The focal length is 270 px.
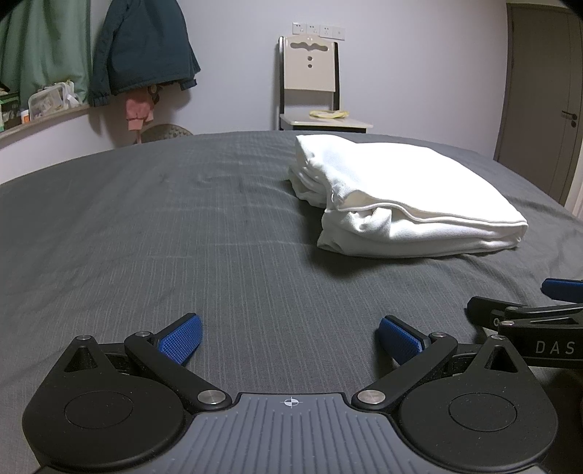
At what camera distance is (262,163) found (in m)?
0.36

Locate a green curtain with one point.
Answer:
(43, 46)

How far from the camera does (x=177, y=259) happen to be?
0.18 m

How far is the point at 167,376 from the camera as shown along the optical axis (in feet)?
0.23

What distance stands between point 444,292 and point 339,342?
3.44 inches

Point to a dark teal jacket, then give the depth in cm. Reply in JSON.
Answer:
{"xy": [141, 46], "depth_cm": 79.9}

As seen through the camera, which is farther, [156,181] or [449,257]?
[156,181]

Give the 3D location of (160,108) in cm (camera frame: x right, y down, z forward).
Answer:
(-78.1, -85.5, 132.8)

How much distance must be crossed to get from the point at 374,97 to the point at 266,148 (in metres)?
1.55

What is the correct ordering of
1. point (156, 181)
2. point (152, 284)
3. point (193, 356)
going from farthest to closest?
point (156, 181) → point (152, 284) → point (193, 356)

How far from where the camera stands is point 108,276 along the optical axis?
0.16m

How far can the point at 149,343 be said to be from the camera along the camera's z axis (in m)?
0.09

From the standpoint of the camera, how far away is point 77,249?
181 mm

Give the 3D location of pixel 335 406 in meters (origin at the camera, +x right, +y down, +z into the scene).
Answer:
(0.011, 0.038, 0.059)

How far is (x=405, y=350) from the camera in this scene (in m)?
0.10

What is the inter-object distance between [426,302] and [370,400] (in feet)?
0.38

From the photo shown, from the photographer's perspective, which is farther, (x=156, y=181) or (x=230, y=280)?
(x=156, y=181)

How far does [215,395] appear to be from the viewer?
6.3cm

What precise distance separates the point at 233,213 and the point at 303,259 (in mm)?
87
